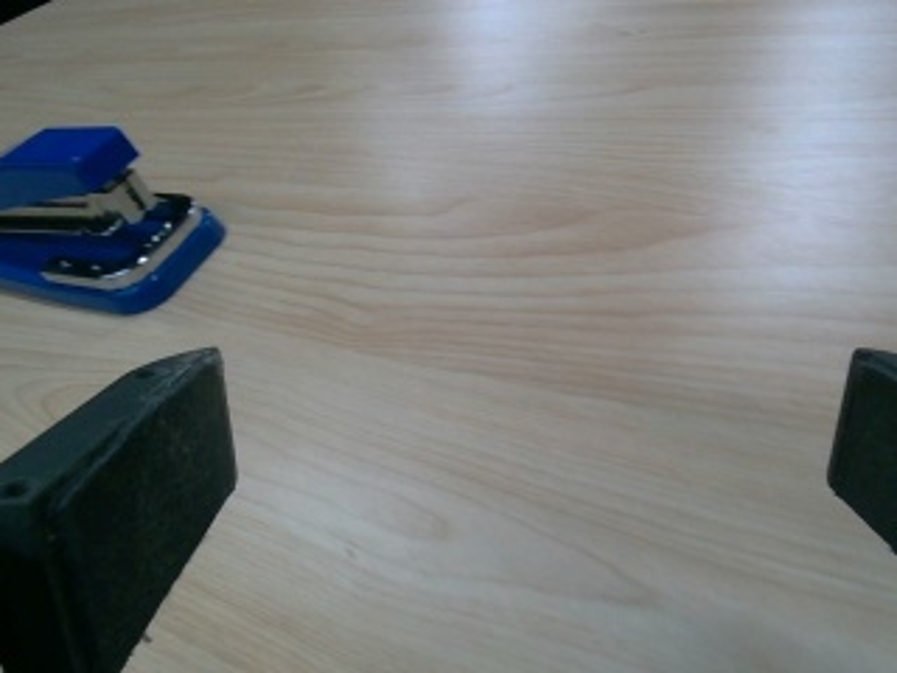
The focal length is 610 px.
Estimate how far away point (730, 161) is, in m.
0.231
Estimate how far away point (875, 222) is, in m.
0.194
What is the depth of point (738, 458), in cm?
14.8
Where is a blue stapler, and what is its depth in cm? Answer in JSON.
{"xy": [63, 234], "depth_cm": 23.7}
